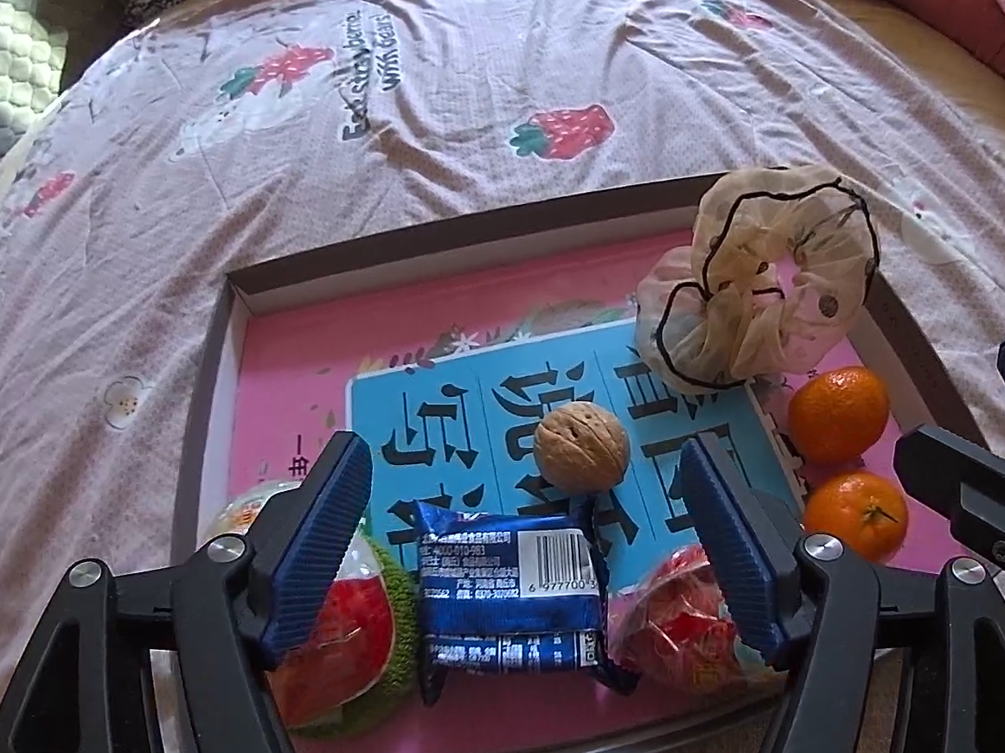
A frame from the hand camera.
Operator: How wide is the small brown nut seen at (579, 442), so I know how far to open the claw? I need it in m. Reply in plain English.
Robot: Just about 0.032 m.
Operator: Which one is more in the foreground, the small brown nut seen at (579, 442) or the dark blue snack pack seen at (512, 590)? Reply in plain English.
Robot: It looks like the dark blue snack pack is nearer.
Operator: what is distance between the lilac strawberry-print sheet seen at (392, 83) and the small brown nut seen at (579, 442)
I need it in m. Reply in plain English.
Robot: About 0.333 m.
